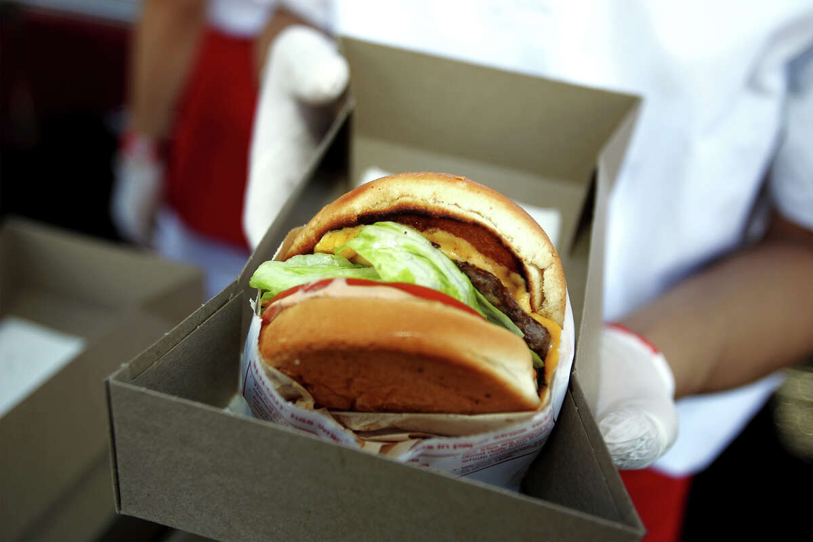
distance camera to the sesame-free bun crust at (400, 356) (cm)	21.3
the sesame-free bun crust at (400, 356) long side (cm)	9.2
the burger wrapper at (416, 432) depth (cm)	24.4
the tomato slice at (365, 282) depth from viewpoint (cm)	23.1
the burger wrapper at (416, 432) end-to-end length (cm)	11.1
